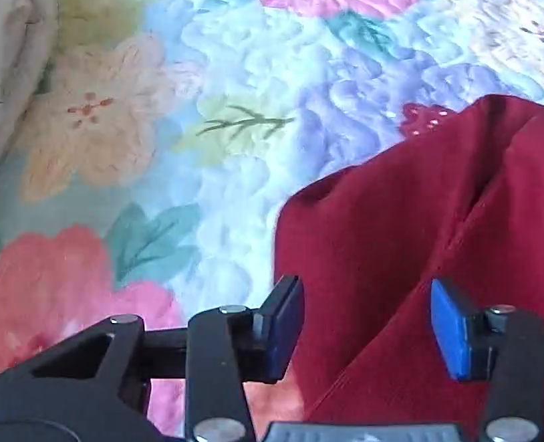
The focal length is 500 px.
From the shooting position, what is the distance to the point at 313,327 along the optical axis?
192 millimetres

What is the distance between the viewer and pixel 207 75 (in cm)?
31.8

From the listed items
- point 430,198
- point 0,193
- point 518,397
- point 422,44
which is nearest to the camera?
point 518,397

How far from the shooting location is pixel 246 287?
0.760 feet

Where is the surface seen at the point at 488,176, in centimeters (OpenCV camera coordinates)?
(10.5, -2.1, 22.7)

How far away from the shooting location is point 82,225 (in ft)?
0.864

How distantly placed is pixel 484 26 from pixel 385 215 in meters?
0.228

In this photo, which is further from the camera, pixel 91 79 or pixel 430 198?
pixel 91 79

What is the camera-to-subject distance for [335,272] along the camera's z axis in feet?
0.655

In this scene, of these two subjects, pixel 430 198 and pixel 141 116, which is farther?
pixel 141 116

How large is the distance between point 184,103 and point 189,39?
71 millimetres

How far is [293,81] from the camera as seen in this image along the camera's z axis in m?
0.306

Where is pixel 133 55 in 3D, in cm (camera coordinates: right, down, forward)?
(-10.4, -11.7, 34.1)

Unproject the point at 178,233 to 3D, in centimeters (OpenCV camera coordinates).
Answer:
(-4.8, 0.7, 25.2)

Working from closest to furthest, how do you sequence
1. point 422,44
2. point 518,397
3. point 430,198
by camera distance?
point 518,397
point 430,198
point 422,44

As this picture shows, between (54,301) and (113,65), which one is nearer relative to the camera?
(54,301)

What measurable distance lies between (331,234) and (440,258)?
46 millimetres

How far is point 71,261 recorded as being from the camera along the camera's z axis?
250 mm

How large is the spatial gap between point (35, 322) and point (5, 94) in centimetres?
15.6

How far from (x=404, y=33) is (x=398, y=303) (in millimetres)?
227

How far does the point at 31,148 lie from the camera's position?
0.984 ft

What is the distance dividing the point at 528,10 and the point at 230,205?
1.018ft

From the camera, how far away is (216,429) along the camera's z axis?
6.6cm
